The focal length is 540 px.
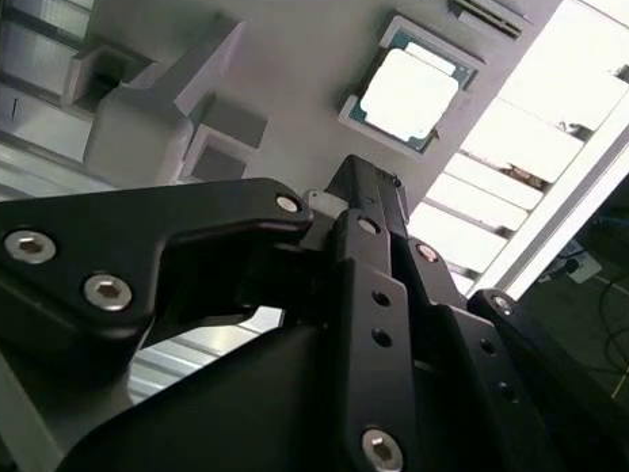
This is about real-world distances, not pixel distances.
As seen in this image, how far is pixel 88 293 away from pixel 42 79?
294mm

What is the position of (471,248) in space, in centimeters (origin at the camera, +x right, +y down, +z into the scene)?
(10.7, 0.9, 36.5)

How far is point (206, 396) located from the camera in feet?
0.232

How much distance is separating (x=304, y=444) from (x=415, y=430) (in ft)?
0.048

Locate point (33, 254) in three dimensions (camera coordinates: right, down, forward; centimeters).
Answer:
(-3.8, 0.2, 7.2)

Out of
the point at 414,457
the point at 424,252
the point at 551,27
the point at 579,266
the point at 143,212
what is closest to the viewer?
the point at 414,457

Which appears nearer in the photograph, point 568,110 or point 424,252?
point 424,252

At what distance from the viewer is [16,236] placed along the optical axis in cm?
7.4

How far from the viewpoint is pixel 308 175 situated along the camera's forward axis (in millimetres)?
333

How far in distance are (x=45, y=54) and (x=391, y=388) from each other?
0.310 meters

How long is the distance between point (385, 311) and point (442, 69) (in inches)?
8.59

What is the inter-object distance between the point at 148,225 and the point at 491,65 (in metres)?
0.252

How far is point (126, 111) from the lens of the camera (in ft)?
0.555

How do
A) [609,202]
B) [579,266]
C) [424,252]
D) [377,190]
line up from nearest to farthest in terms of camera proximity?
[424,252]
[377,190]
[609,202]
[579,266]

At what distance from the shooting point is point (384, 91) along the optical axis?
0.934ft

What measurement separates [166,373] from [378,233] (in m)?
0.377

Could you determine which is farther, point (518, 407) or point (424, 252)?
point (424, 252)

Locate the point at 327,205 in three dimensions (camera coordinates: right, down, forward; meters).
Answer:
(0.003, -0.008, 0.136)

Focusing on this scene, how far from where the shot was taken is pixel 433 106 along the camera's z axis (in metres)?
0.287

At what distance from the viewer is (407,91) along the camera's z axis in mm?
283

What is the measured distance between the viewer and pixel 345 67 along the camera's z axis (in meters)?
0.293

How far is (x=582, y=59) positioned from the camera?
0.290 m
